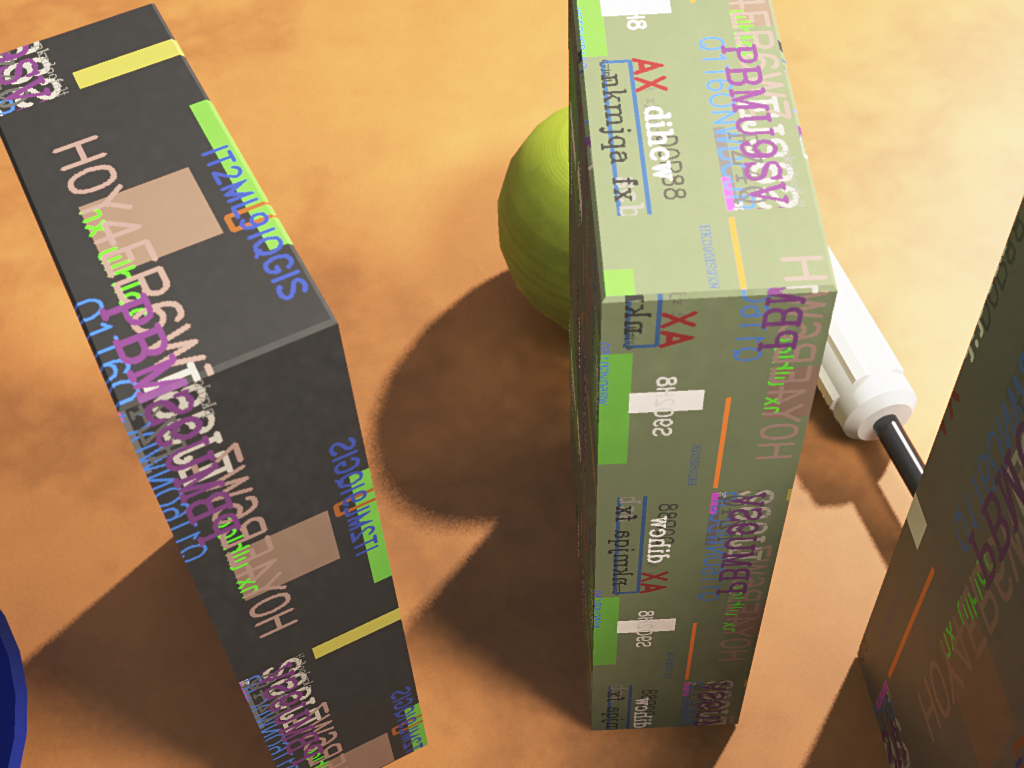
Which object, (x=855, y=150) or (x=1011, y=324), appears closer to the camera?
(x=1011, y=324)

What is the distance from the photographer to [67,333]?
46.4cm

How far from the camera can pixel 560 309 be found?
421mm

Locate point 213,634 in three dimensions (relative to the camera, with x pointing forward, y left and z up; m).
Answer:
(0.396, 0.084, -0.071)

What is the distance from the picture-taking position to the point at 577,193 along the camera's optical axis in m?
0.30

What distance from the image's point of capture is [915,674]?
335 millimetres

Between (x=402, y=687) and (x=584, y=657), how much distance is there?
0.217ft

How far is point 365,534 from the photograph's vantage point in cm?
28.3

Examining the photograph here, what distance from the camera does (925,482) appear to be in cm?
31.1

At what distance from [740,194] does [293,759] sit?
0.602 ft

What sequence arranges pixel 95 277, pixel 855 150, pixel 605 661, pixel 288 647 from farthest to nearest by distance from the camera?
pixel 855 150
pixel 605 661
pixel 288 647
pixel 95 277

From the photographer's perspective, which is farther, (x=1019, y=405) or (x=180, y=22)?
(x=180, y=22)

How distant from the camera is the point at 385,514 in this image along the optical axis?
1.371ft

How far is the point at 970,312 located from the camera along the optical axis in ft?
1.50

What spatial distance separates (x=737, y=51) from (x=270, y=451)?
11.6cm

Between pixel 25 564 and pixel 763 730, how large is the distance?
21.7 cm

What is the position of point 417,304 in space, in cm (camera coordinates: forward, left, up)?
(46.6, 3.1, 2.6)
